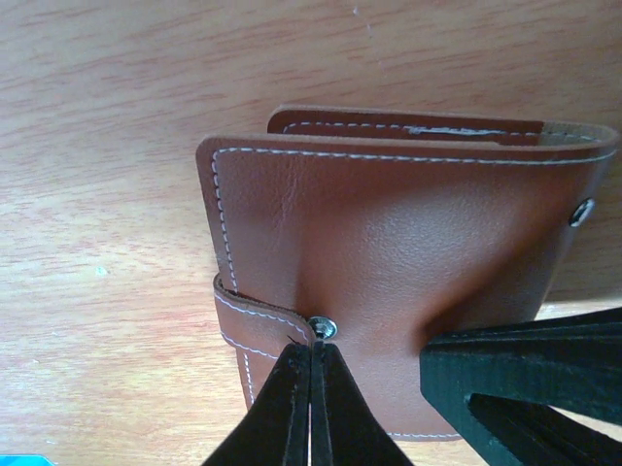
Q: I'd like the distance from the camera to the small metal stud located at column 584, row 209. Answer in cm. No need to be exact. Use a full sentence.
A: In this image, the depth of the small metal stud located at column 584, row 209 is roughly 8cm.
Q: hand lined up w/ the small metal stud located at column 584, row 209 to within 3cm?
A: no
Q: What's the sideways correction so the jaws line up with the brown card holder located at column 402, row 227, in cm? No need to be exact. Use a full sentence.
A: Lining my fingers up with the brown card holder takes a sideways move of 2cm to the right.
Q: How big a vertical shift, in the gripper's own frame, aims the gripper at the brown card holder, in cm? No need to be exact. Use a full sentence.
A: In the eye-in-hand camera, the up/down gap between the gripper's aim and the brown card holder is 4cm up.
